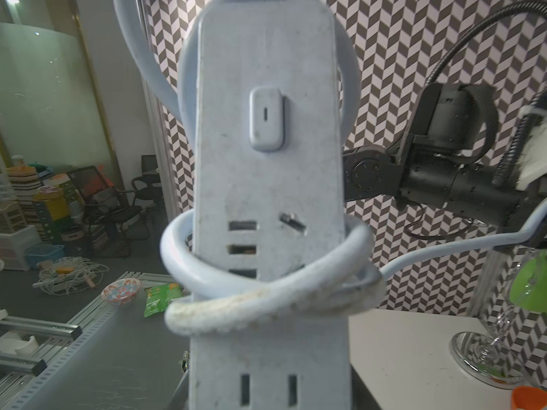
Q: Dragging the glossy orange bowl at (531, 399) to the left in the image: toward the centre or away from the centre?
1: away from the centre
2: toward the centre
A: 2
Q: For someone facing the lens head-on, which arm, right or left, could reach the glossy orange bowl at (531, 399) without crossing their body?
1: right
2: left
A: 2
